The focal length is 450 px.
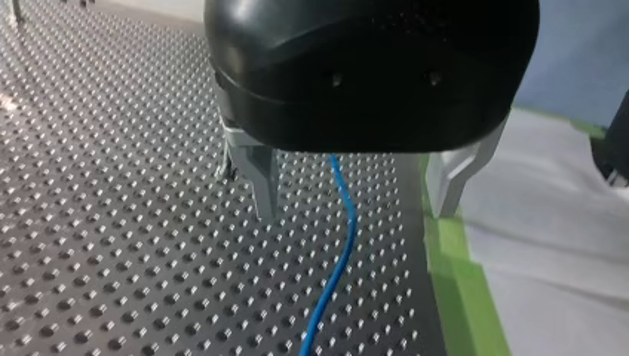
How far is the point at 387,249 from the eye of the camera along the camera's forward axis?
0.396 metres

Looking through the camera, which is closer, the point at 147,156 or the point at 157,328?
the point at 157,328

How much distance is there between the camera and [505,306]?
369 millimetres

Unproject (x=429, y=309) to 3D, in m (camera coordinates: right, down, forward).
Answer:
(0.084, 0.090, 0.347)

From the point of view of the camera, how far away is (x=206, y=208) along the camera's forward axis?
0.386m

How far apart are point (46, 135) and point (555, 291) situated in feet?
1.574

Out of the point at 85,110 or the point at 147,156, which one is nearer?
the point at 147,156

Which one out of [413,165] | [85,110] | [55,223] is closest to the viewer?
[55,223]

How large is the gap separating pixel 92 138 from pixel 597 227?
547 millimetres

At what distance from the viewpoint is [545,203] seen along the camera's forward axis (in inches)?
20.98

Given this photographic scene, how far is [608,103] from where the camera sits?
869mm

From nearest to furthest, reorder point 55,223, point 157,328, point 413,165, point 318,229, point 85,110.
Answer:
point 157,328 < point 55,223 < point 318,229 < point 85,110 < point 413,165

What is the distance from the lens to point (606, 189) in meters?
0.634

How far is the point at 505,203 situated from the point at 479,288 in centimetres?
16.1

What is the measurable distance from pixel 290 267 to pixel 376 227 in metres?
0.101

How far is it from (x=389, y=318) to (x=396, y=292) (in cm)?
2.7

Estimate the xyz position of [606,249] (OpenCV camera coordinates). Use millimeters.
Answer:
(305, 62, 482)

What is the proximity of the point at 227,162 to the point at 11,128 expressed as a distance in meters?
0.198

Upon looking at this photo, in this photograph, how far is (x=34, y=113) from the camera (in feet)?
1.439

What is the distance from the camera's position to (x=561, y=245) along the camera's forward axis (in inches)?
18.39

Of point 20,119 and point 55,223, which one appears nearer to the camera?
point 55,223

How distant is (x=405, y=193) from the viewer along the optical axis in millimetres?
469

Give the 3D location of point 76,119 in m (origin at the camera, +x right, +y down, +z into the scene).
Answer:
(-0.240, -0.072, 0.446)
